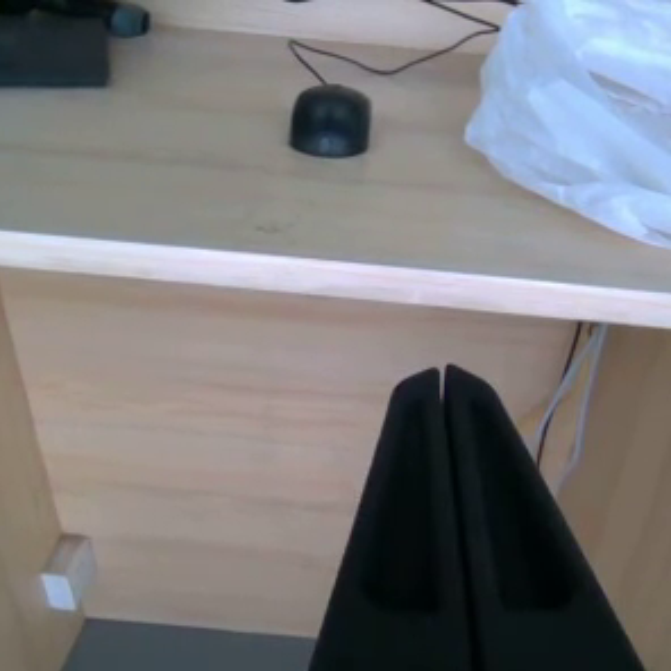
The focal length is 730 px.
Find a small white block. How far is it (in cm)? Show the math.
Location: (69, 574)
Edges: (52, 607), (87, 538)
Size in the image = √((87 - 52)² + (607 - 538)²) = 77 px
Real size ≈ 11.5 cm
Depth = focal length × real size / size in the image = 730 × 11.5 / 77 = 109.0 cm
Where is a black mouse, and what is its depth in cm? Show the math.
Location: (332, 105)
Edges: (294, 117), (368, 125)
Size in the image = √((368 - 294)² + (125 - 117)²) = 74 px
Real size ≈ 4.8 cm
Depth = focal length × real size / size in the image = 730 × 4.8 / 74 = 47.4 cm
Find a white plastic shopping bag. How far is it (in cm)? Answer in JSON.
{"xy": [604, 121], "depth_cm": 38.4}
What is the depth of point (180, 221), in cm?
37.0
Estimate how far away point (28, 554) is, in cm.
105.2
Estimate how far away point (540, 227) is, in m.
0.40
